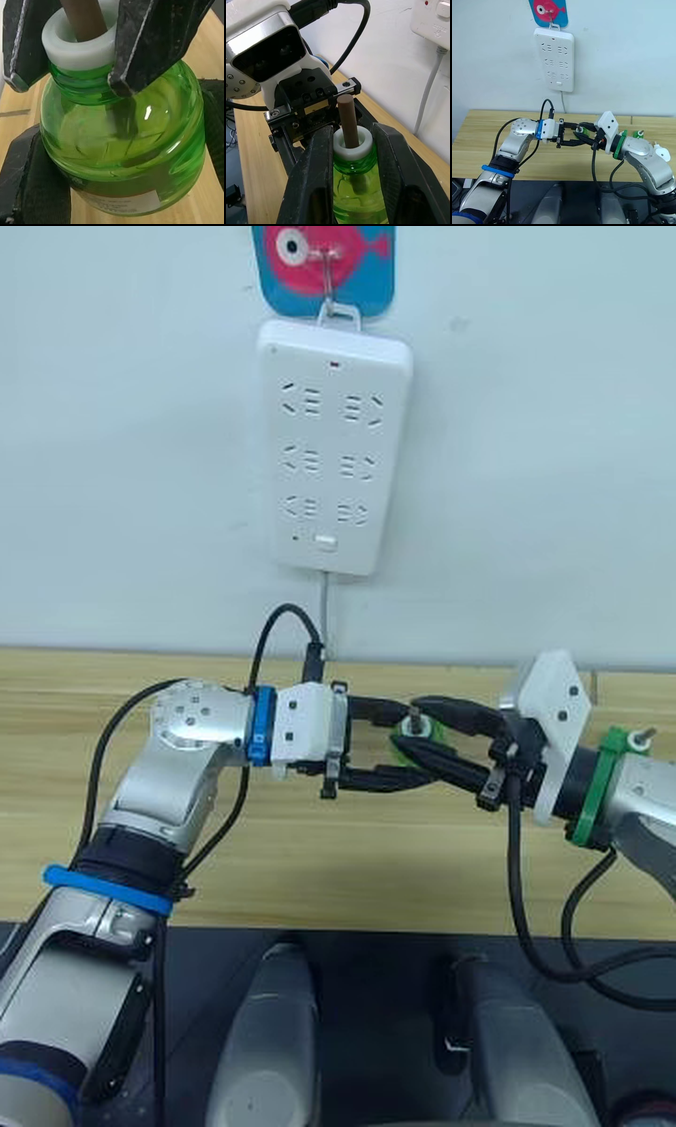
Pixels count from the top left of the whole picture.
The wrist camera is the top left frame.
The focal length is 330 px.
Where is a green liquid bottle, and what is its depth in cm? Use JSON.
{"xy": [122, 140], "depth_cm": 7.1}
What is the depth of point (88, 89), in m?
0.068
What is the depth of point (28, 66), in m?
0.069
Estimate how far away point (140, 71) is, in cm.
6.1
